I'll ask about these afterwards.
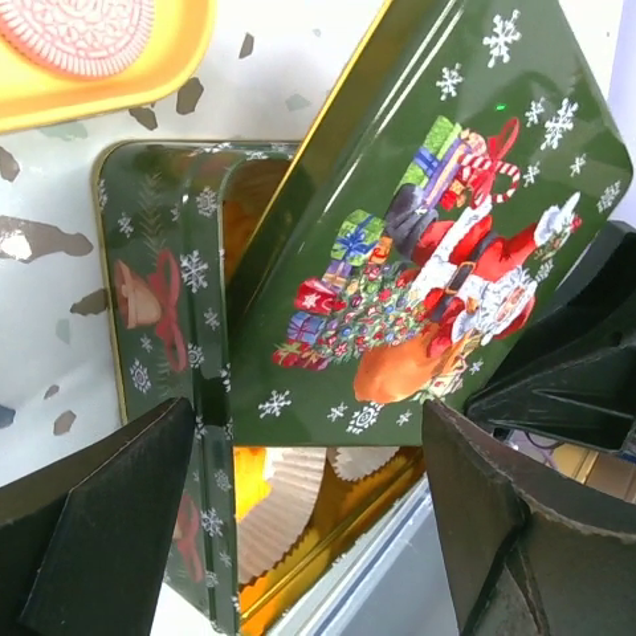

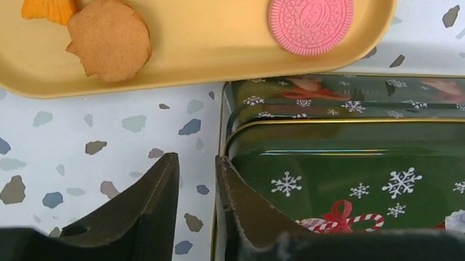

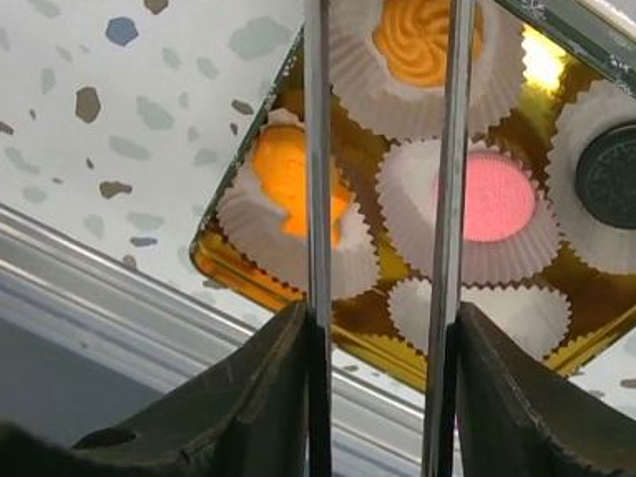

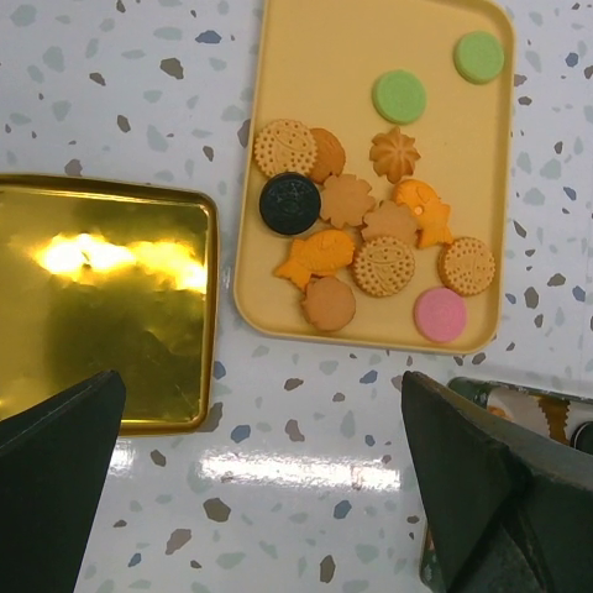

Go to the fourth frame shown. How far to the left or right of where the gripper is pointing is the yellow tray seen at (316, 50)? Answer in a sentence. I'd say 1.4 inches to the right.
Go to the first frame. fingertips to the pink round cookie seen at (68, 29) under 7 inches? yes
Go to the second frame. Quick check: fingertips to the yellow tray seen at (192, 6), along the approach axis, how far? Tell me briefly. About 3.0 inches along the axis.
